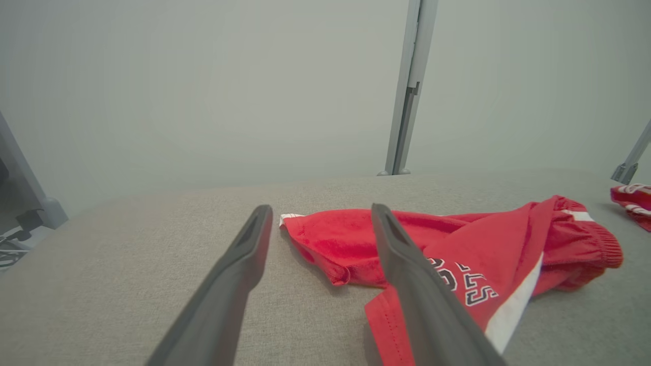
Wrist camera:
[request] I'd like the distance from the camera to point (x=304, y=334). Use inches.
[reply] 8.1 inches
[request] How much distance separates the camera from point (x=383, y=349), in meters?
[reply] 0.158 meters
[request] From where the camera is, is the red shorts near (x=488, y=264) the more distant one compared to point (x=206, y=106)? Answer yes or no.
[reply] no
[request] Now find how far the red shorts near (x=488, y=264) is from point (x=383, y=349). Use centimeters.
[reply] 11.8 centimeters
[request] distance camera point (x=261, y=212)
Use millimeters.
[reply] 97 millimeters
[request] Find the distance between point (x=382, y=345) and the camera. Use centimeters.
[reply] 15.9 centimeters
